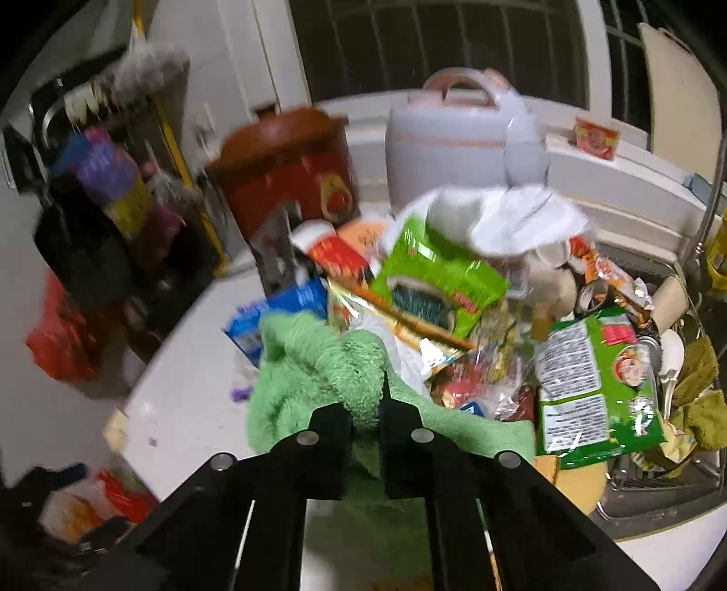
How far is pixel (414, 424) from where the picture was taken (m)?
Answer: Pixel (414, 424) sits about 0.087 m away.
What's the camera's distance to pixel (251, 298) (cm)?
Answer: About 36.6 cm from the camera.
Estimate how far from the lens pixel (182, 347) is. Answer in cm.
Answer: About 32.5 cm.
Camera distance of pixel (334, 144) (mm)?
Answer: That's 335 mm.
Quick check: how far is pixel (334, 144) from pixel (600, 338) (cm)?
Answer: Best guess: 38.3 cm.
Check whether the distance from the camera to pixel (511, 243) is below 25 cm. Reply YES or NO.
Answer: YES
